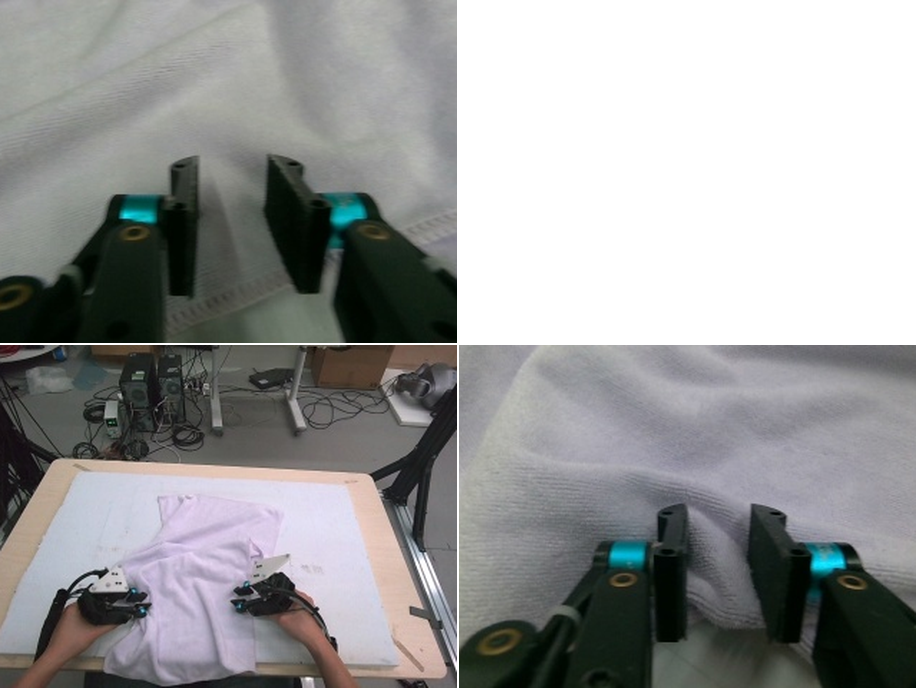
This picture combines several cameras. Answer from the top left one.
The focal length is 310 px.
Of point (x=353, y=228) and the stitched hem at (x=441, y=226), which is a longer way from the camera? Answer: My answer is the stitched hem at (x=441, y=226).
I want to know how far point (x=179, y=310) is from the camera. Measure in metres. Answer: About 0.096 metres from the camera.
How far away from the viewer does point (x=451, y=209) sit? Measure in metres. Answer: Depth: 0.124 metres.
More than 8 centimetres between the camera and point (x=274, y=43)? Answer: Yes.
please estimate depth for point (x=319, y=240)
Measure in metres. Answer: Roughly 0.075 metres from the viewpoint.
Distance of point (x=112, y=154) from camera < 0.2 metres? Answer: Yes.
